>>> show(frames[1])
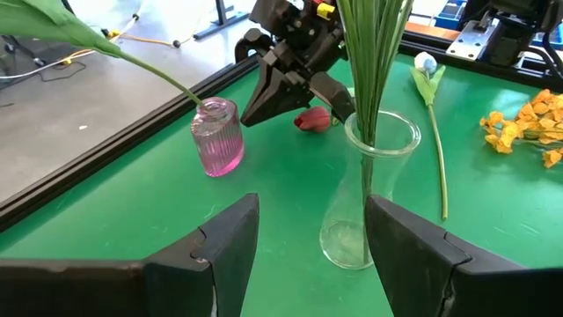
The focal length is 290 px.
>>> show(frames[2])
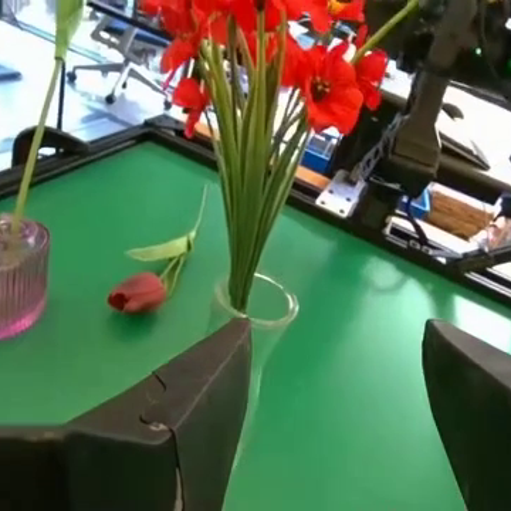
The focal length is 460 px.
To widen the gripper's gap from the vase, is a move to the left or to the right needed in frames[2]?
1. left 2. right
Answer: 2.
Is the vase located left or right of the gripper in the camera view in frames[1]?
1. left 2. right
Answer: 2.
